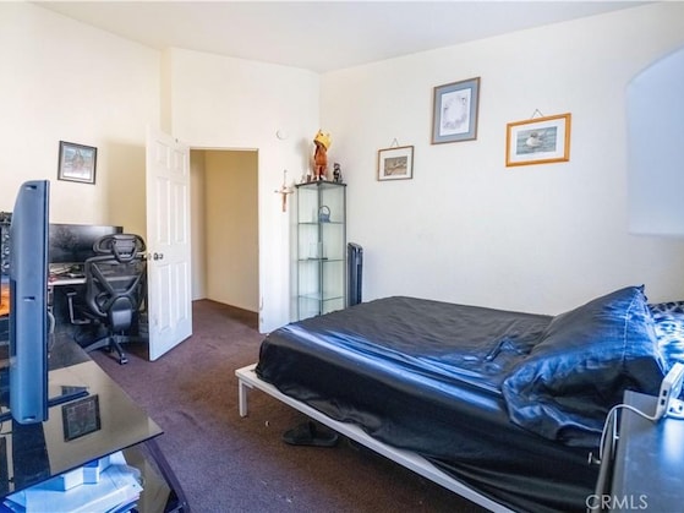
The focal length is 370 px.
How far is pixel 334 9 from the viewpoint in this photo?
2783 mm

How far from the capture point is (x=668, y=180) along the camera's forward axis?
0.48 metres

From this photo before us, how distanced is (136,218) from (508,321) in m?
3.42

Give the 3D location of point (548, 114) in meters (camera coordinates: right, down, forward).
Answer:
(1.54, -1.06, 2.80)

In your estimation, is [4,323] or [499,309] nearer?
[4,323]

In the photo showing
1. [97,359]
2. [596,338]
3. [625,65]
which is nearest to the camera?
[596,338]

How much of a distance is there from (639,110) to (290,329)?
1.81m

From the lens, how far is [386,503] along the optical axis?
151 cm

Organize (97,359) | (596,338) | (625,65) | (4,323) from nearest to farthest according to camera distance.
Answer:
(596,338), (4,323), (625,65), (97,359)

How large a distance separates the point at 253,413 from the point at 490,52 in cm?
323

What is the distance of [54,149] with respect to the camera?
3077 mm

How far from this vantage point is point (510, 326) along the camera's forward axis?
2.22 metres

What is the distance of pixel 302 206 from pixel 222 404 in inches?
91.6

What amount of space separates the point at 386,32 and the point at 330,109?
1071 mm

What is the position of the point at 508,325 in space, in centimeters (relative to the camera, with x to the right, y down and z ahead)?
(100, 41, 226)

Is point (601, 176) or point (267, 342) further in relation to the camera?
point (601, 176)

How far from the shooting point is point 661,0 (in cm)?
242

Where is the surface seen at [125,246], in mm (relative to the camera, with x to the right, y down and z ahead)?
(-1753, -78, 2987)

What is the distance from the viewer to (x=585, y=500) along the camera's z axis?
3.54ft

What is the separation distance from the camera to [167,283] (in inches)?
129

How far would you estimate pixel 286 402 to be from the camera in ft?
6.17

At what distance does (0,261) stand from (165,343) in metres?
1.87

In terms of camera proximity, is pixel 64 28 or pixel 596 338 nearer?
pixel 596 338
